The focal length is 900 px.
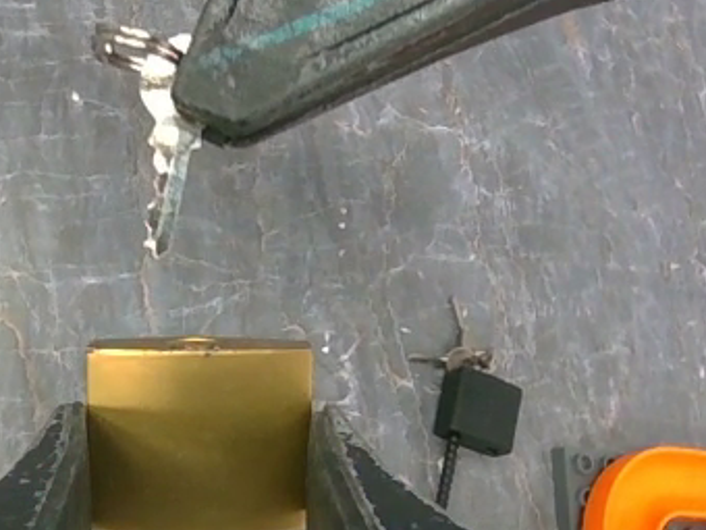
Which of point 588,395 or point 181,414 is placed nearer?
point 181,414

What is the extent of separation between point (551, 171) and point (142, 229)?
23.4 centimetres

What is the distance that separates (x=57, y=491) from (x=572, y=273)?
0.411 metres

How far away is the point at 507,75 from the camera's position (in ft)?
1.660

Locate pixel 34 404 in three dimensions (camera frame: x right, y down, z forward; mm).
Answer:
(-120, 52, 323)

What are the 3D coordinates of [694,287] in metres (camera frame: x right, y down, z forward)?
(0.185, 0.014, 0.526)

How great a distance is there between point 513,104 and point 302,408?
0.384 m

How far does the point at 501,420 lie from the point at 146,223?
178 millimetres

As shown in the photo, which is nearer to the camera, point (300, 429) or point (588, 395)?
point (300, 429)

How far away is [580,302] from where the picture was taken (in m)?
0.479

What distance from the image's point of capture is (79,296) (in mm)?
345

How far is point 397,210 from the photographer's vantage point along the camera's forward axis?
17.29 inches

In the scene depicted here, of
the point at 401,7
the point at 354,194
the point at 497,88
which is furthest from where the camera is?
the point at 497,88

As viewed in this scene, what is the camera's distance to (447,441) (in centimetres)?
41.2

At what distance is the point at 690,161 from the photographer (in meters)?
0.559

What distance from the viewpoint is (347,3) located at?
13.4 cm

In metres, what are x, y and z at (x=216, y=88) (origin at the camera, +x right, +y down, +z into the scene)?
(-0.020, -0.026, 0.131)

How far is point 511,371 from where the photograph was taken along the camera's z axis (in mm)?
443

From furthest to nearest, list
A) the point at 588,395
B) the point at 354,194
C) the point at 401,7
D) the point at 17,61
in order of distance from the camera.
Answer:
the point at 588,395 → the point at 354,194 → the point at 17,61 → the point at 401,7

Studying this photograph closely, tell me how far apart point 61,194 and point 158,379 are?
238 mm

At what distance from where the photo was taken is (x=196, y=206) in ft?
1.261

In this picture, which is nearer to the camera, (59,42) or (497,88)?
(59,42)

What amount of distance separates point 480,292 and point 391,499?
13.89 inches
